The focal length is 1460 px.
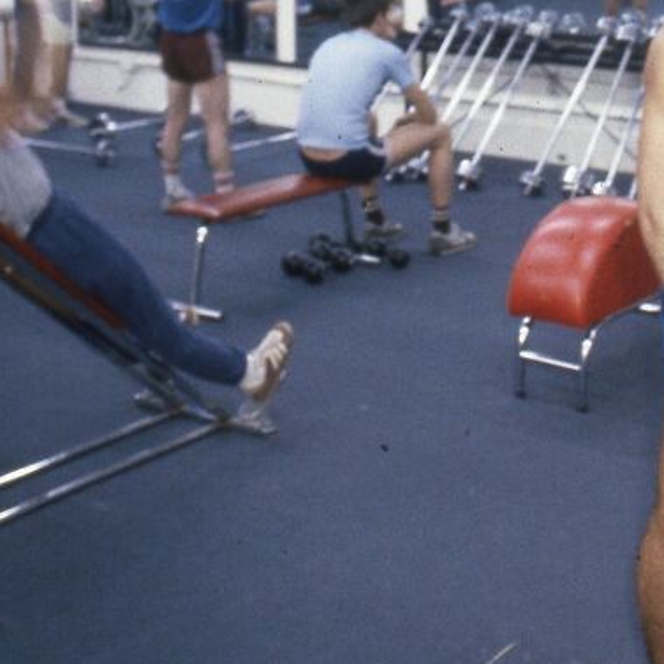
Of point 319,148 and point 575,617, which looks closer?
point 575,617

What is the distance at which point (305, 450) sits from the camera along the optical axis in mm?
4425

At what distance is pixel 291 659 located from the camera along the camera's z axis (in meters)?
3.29

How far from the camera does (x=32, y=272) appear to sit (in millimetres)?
3763

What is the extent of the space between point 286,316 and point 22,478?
5.78ft

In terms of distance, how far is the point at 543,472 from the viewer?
4263 millimetres

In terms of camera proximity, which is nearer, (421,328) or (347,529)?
(347,529)

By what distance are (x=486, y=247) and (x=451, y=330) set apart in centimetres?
123

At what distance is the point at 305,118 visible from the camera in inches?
234

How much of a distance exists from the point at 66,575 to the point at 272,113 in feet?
19.6

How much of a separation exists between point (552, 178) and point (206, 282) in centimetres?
261

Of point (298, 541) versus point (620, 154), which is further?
point (620, 154)

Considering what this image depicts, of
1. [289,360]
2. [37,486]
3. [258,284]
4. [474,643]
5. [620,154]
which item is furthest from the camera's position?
[620,154]

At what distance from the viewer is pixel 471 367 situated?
5.12 meters

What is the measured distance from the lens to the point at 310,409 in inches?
187

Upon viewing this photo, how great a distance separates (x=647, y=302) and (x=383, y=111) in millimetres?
3578

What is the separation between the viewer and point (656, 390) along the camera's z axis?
4.95 meters

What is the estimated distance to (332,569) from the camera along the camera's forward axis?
369 centimetres

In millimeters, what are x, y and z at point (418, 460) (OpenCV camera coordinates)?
(255, 378, 4338)

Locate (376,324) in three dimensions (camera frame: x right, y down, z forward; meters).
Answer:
(0.17, -0.03, 5.57)

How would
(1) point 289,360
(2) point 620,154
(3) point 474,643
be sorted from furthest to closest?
1. (2) point 620,154
2. (1) point 289,360
3. (3) point 474,643

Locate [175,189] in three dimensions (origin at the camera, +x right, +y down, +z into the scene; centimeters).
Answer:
(-77, -70, 718)

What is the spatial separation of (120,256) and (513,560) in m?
1.38
